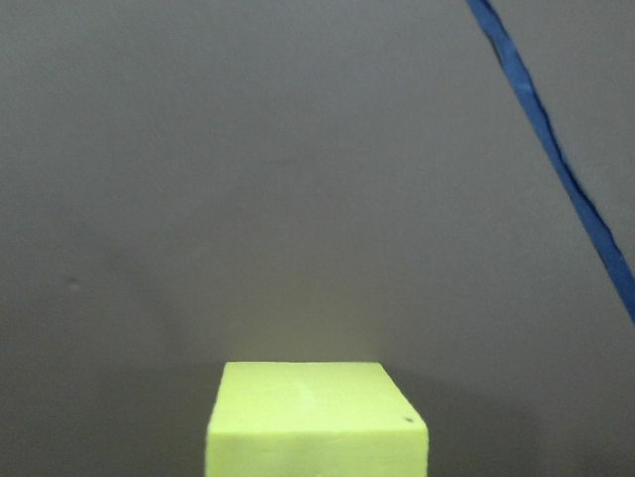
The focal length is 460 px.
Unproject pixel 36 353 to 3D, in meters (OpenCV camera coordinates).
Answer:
(-0.107, 0.043, 0.175)

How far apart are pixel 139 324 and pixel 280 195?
0.243ft

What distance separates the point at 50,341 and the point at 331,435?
11.9 centimetres

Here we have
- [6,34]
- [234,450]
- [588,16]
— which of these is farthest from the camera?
[588,16]

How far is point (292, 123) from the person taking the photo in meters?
0.18

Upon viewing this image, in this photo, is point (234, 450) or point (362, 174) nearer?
point (234, 450)

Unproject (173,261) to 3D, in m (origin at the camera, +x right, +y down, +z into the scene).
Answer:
(-0.056, 0.008, 0.179)

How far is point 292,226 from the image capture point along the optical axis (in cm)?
18.4

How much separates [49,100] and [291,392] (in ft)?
0.45

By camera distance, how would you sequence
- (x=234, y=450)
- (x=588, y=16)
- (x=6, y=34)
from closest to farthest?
1. (x=234, y=450)
2. (x=6, y=34)
3. (x=588, y=16)

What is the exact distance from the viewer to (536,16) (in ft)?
0.63

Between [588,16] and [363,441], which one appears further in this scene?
[588,16]

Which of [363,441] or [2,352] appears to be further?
[2,352]

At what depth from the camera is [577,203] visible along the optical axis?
0.20 m

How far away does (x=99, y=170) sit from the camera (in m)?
0.17

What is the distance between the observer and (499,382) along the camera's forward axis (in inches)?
7.74

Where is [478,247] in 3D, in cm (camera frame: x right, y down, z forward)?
(6.7, 0.3, 19.3)

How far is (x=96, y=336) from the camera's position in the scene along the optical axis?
0.18 metres

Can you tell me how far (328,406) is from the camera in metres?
0.14

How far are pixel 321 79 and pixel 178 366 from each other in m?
0.13

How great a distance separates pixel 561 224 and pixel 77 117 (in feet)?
0.65

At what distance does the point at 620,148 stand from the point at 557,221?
0.140 ft

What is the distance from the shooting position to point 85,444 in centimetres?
17.8
